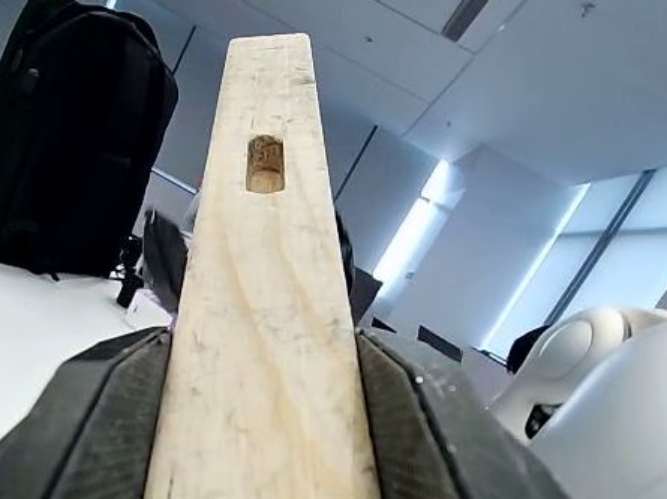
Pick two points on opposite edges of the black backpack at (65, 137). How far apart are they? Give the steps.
Real span ≈ 40.2 cm
Edge pixels: (21, 265), (110, 10)
Apparent span = √((110 - 21)² + (265 - 10)²) = 270 px
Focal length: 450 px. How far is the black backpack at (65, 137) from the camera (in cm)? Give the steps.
Depth = focal length · real span / apparent span = 450 · 40.2 / 270 = 67.0 cm
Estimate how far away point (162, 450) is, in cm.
8.0
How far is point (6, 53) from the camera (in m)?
0.655
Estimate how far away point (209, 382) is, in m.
0.087
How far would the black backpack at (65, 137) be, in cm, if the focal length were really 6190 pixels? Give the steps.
Depth = focal length · real span / apparent span = 6190 · 40.2 / 270 = 921.6 cm
